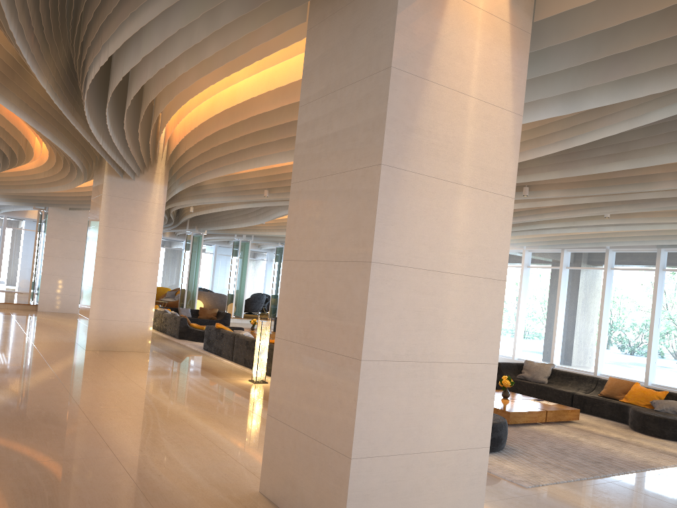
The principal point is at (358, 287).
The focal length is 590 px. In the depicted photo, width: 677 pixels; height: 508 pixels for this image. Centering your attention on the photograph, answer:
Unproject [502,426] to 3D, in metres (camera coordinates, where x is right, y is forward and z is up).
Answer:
(1.66, 6.76, -1.60)

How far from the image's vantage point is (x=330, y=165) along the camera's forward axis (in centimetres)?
425

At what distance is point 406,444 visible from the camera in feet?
12.9

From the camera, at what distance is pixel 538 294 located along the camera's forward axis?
1725 cm

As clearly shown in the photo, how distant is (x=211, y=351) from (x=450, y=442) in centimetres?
975

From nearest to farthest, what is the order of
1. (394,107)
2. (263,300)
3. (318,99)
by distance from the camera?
(394,107) → (318,99) → (263,300)

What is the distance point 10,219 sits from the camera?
25646 millimetres

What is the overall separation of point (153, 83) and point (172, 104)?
139cm

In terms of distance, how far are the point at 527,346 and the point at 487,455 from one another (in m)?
13.7

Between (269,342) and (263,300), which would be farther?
(263,300)

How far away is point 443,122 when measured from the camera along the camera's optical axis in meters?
3.99

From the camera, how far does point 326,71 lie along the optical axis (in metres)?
4.43

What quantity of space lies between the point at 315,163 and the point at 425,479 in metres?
2.43

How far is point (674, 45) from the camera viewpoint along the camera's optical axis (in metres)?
4.32

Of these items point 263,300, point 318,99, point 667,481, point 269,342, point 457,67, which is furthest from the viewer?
point 263,300

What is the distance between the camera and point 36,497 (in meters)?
4.15

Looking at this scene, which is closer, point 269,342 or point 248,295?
point 269,342

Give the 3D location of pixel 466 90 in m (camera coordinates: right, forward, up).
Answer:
(0.75, 4.09, 1.37)

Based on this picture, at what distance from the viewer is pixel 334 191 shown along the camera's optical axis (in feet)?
13.7

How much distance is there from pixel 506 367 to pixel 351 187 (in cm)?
866

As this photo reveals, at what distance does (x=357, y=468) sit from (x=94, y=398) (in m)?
5.03

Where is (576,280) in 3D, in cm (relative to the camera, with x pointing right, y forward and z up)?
(602, 1623, 21)

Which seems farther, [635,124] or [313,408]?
[635,124]
